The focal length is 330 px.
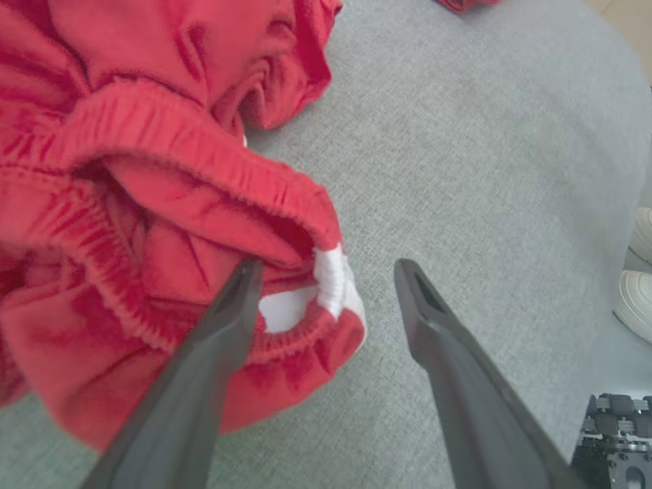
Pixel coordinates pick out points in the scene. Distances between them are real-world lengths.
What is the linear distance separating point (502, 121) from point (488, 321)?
124mm

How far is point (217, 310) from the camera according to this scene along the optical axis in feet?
0.266

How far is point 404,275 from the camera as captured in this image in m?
0.099

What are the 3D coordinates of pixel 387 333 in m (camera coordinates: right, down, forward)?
(0.023, 0.034, 0.124)

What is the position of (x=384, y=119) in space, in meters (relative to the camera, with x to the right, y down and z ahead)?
(0.029, -0.063, 0.168)

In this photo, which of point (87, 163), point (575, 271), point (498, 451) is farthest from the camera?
point (575, 271)

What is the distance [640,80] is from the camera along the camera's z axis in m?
0.291

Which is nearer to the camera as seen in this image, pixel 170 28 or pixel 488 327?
pixel 170 28

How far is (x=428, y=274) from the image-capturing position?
0.460ft

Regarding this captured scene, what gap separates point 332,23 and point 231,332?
14.5 centimetres

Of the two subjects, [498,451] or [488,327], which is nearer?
[498,451]

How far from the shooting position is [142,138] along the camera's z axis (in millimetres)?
79

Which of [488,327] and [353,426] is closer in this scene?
[353,426]

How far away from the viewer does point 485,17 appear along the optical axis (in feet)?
0.795

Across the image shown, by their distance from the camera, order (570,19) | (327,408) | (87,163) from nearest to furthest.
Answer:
(87,163) < (327,408) < (570,19)

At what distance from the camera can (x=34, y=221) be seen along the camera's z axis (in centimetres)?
7.2

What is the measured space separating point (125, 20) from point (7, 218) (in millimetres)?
56

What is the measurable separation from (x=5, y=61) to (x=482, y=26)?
0.270 m

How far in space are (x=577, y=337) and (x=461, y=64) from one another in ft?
0.555

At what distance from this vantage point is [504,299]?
0.150 meters

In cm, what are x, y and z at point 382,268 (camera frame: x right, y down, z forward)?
(2.3, 1.0, 13.4)

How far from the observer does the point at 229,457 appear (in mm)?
93

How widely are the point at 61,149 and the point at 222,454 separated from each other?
0.308ft
